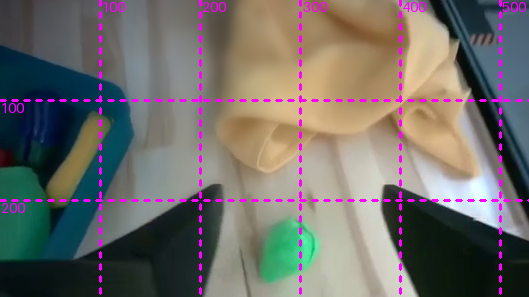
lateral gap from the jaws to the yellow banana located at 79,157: 18.8cm left
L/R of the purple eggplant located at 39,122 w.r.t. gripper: left
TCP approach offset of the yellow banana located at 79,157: 13.4cm
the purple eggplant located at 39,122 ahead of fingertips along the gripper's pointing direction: 14.3cm
